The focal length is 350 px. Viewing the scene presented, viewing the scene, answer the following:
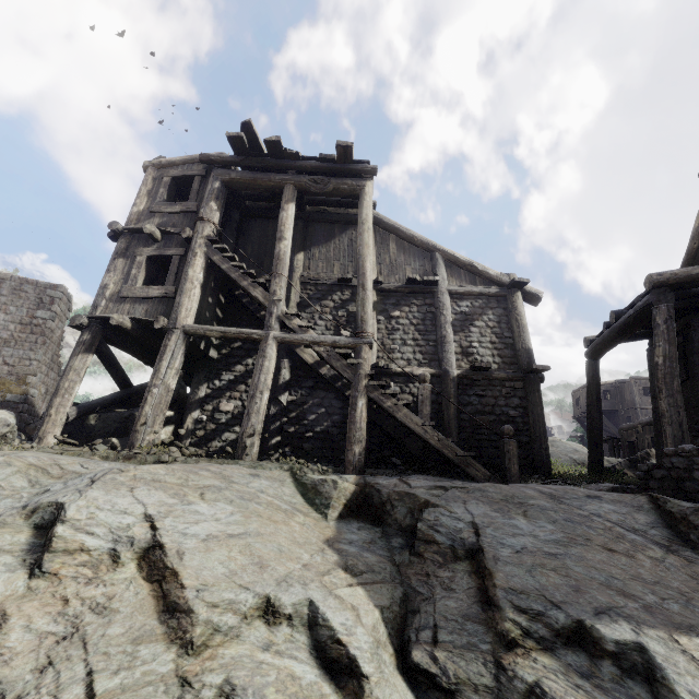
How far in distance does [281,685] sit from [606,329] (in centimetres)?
1313

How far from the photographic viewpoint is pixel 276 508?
5082 mm

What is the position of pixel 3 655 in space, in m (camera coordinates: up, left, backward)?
(-2.41, 2.71, -2.74)

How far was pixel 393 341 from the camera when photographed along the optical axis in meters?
11.0

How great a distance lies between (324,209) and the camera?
12641 mm

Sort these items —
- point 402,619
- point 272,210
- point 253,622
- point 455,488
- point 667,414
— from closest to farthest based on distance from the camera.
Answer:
point 253,622, point 402,619, point 455,488, point 667,414, point 272,210

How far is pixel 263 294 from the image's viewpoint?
905 cm

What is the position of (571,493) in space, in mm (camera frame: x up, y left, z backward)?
(-2226, -3445, -5418)

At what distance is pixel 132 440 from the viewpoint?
759cm

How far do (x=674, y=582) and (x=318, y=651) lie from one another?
3800mm

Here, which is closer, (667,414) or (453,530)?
(453,530)

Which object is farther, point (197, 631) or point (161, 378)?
point (161, 378)

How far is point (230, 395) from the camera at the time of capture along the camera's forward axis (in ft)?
33.9

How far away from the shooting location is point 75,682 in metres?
2.59

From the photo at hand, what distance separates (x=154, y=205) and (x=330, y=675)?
11391mm

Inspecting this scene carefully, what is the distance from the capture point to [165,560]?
3535 millimetres

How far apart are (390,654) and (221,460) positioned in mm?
4545

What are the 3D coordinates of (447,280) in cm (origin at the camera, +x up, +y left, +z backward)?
(234, -329, -1177)

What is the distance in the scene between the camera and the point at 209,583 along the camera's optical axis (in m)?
3.40

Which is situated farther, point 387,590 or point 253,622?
point 387,590

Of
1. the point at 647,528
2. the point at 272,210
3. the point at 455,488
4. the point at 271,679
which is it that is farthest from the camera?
the point at 272,210

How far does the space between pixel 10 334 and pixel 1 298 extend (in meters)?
1.88

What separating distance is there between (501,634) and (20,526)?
5.07 metres
